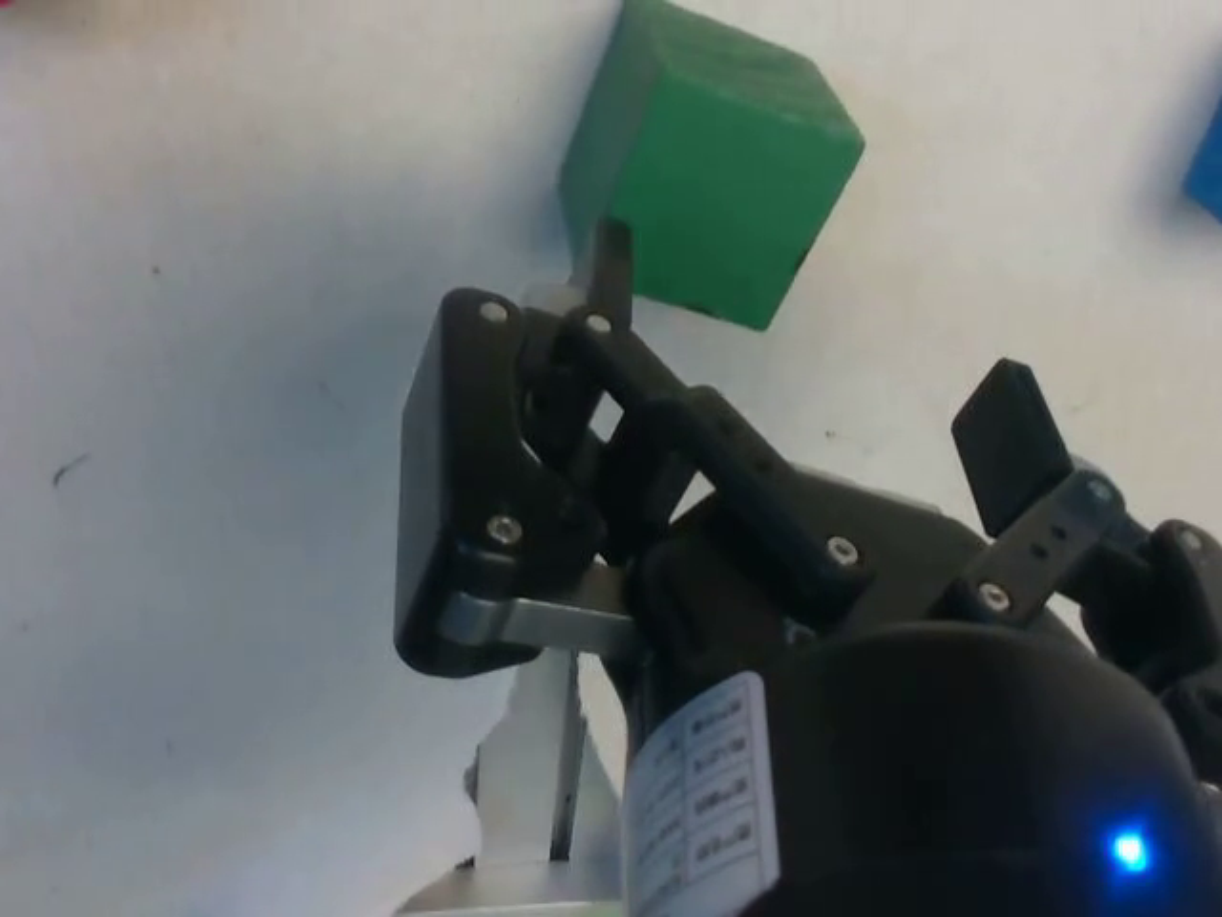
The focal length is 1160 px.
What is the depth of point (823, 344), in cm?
34.0
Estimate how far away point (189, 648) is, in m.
0.386
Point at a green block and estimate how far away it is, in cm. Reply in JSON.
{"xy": [715, 142], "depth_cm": 23.7}
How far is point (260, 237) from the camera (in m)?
0.298
